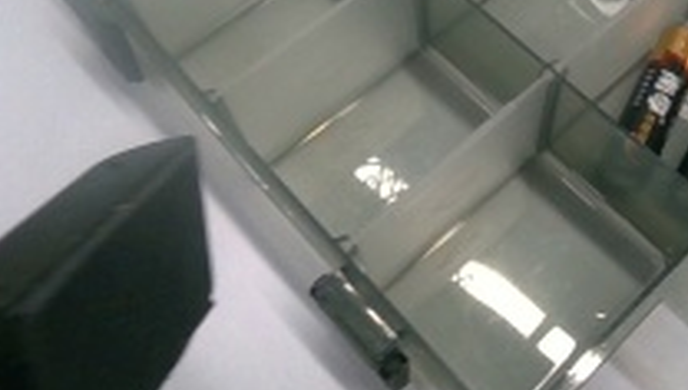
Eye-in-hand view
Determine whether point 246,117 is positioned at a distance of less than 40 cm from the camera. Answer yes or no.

Yes

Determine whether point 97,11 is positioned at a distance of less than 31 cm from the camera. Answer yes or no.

Yes

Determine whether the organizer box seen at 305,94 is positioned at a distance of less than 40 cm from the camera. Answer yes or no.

Yes

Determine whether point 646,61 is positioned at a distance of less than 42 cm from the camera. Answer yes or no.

Yes

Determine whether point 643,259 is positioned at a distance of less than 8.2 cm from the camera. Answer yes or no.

No

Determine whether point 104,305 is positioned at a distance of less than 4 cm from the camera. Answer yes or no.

No

